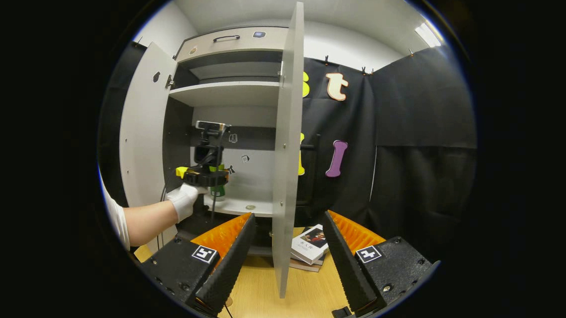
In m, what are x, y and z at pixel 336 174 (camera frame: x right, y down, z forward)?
(0.371, 0.118, 0.994)

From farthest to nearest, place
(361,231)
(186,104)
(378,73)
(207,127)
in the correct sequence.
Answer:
(378,73), (186,104), (207,127), (361,231)

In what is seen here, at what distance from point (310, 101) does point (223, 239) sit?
0.991 m

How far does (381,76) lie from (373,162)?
791 mm

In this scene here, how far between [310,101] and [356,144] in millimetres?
465

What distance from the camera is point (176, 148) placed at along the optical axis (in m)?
0.578

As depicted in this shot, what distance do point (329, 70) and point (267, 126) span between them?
0.746m

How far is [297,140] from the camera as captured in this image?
189mm

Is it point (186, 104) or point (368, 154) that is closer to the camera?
point (186, 104)

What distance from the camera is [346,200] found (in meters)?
1.025

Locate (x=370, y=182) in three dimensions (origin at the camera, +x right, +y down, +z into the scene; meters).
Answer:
(0.669, 0.198, 1.003)

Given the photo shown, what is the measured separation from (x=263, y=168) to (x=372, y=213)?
0.943 metres

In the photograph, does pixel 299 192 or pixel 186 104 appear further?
pixel 299 192

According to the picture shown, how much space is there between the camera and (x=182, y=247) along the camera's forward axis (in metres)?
0.062

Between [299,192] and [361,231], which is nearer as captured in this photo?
[361,231]

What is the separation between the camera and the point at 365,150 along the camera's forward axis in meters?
0.976

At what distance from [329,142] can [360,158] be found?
0.914 feet

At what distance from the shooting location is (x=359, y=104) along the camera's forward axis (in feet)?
3.102

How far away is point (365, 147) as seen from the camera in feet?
3.193

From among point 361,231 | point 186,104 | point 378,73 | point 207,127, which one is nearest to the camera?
point 361,231

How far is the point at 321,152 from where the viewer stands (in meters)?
0.965

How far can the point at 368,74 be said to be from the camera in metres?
0.880

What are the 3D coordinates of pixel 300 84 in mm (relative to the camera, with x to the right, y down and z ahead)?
(23, -114, 179)
